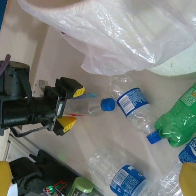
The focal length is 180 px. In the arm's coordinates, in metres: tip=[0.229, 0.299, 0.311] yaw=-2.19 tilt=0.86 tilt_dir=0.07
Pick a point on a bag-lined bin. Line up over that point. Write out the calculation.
Bag-lined bin: at (138, 36)
Where the gripper would land: (184, 147)
Gap right in the image ≈ 0.016 m (measured parallel to the ground, though from here the point appears left of the landing spot)
Gap up in the image ≈ 0.086 m
Image right, in the arm's axes = (cos(yaw), sin(yaw)) = (cos(-2.19), sin(-2.19)) = (-0.580, -0.814)
Image up, in the arm's axes = (-sin(yaw), cos(yaw)) = (0.814, -0.580)
Move = gap right × image right + gap up × image up = 0.016 × (-0.580, -0.814) + 0.086 × (0.814, -0.580) = (0.061, -0.063) m
Target = tip + move = (0.229, 0.299) + (0.061, -0.063) = (0.290, 0.236) m
Distance to move = √(0.061² + (-0.063)²) = 0.088 m
Lined up before the move (within 0.02 m)? 0.088 ≥ 0.02, so no
